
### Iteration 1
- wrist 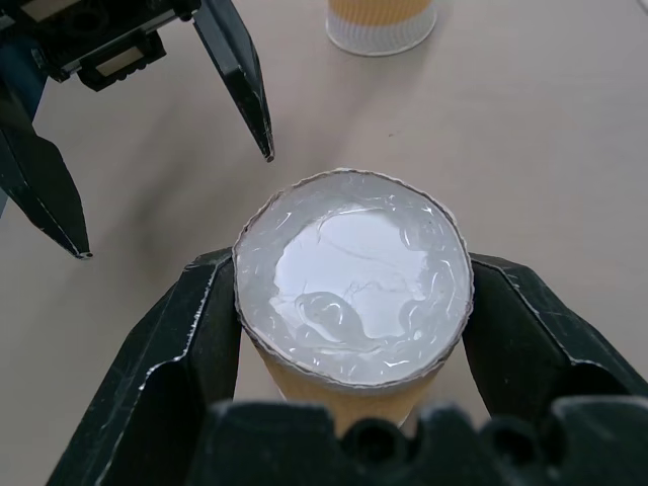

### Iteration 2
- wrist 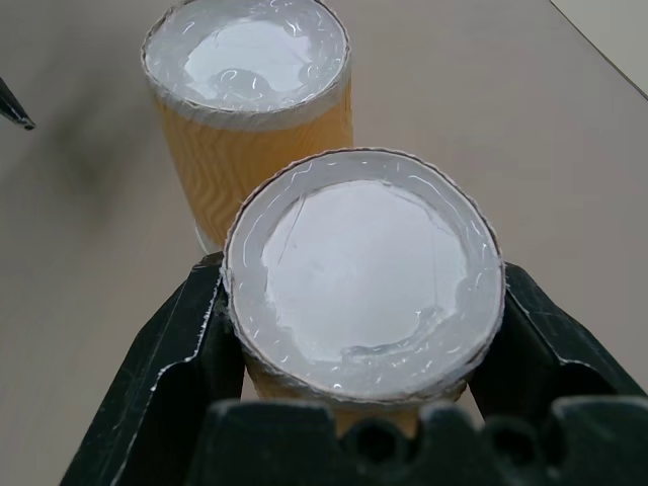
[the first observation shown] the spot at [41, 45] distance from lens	12.7 cm
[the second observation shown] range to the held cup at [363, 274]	7.2 cm
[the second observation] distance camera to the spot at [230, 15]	10.9 cm
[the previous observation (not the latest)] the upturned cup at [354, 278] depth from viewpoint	8.9 cm
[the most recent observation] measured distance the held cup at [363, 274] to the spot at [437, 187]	2.4 cm
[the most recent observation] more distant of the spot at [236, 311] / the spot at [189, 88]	the spot at [189, 88]
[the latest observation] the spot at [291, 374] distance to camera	6.0 cm
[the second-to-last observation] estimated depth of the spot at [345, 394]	7.8 cm
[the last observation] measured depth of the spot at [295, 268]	7.2 cm
